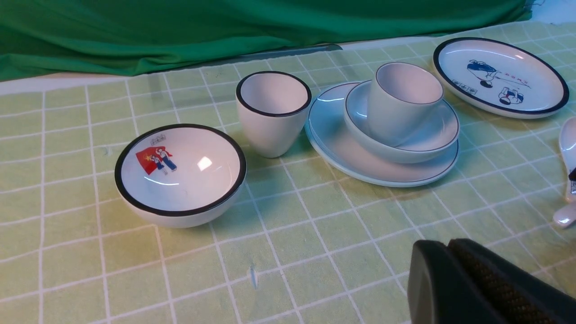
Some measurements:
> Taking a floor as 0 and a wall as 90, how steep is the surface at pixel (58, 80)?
Approximately 0 deg.
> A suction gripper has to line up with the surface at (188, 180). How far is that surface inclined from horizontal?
Approximately 12 deg.
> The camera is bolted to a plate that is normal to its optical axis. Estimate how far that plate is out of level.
Approximately 45 deg.
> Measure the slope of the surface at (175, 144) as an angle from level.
Approximately 71 deg.
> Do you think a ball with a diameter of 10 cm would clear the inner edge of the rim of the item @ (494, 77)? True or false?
True.
